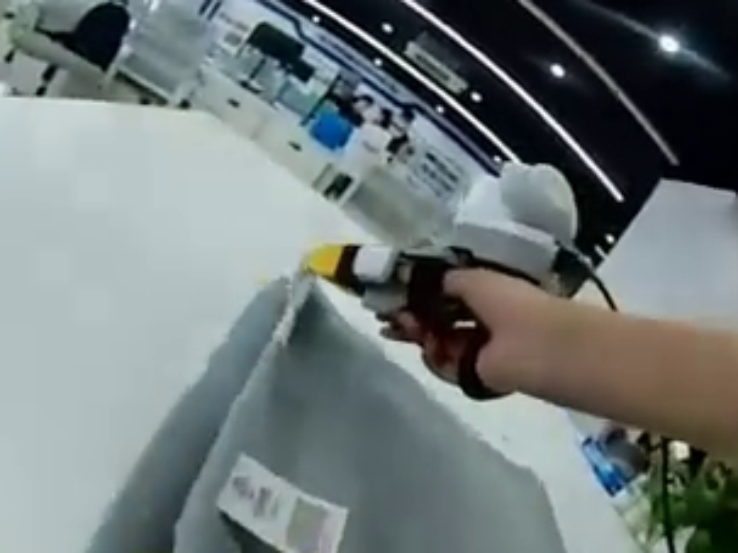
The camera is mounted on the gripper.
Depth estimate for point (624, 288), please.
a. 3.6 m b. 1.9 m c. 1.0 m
a
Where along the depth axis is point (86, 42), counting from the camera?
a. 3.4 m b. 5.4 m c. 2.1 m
c
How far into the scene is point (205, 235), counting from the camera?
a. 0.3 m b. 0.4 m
b
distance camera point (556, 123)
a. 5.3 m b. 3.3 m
a
